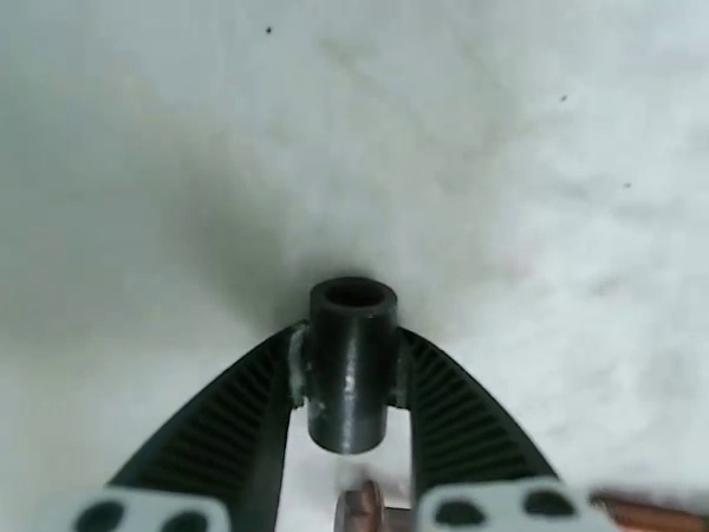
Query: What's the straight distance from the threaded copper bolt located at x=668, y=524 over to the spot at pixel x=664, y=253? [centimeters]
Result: I get 8.1 centimeters.
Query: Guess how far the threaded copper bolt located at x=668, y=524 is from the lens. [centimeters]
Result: The threaded copper bolt located at x=668, y=524 sits about 15.0 centimeters away.
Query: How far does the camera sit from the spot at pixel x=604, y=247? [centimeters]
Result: 12.8 centimeters from the camera.
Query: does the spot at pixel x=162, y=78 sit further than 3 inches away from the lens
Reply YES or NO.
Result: YES
